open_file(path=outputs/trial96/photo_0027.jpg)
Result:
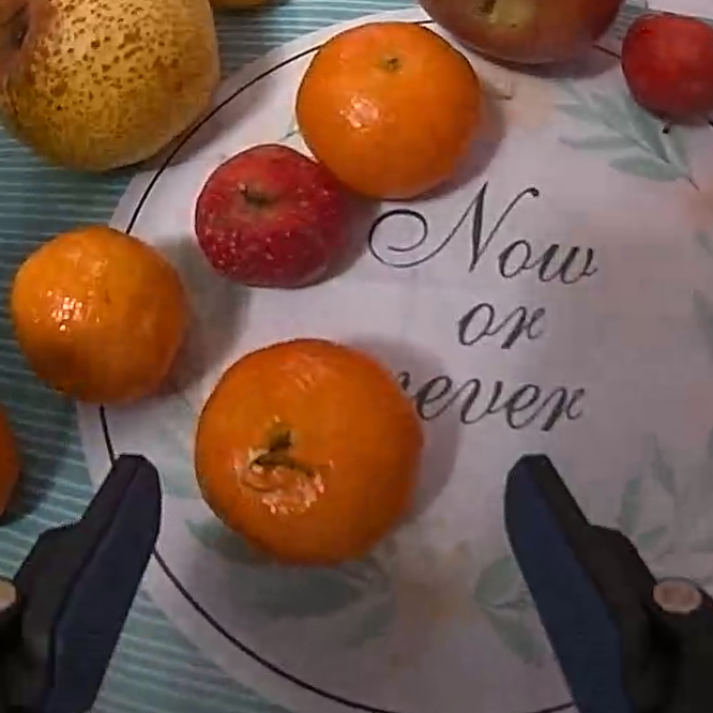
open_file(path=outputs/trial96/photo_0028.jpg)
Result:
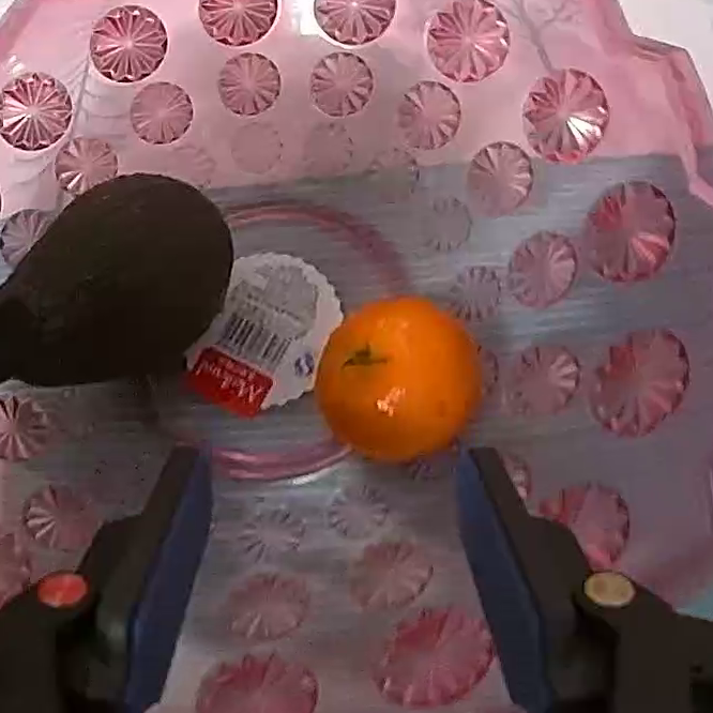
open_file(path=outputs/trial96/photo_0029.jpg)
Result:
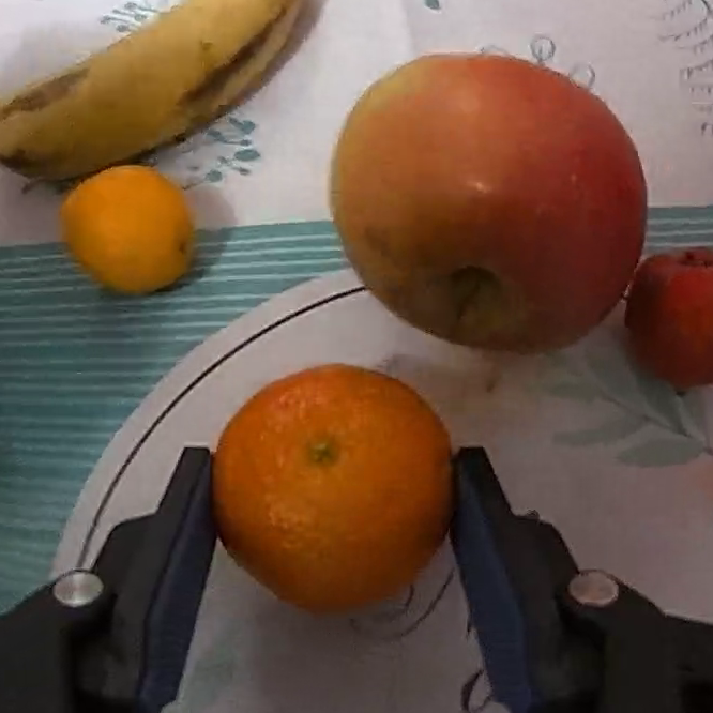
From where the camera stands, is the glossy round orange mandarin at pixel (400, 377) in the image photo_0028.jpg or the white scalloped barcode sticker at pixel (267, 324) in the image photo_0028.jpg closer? glossy round orange mandarin
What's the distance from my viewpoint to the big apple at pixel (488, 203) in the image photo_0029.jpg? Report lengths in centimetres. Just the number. 11.1
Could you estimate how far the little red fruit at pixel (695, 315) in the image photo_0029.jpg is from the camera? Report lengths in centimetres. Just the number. 12.3
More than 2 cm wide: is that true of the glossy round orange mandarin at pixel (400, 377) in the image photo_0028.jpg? Yes.
